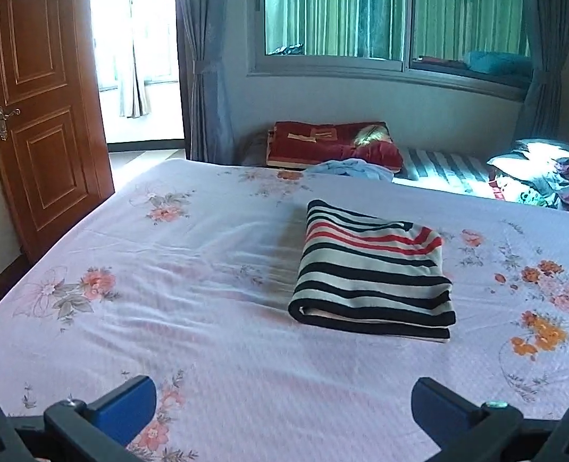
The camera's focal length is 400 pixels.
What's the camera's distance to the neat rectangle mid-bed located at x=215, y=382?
The camera is 0.43 m from the neat rectangle mid-bed located at x=215, y=382.
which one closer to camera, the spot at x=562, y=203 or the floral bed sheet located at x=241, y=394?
That's the floral bed sheet located at x=241, y=394.
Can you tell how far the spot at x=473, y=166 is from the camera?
It's roughly 1.96 m from the lens.
